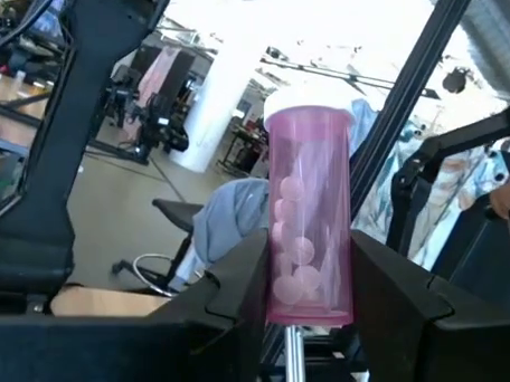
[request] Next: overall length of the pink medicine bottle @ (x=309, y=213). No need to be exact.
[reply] Probably 2 inches.
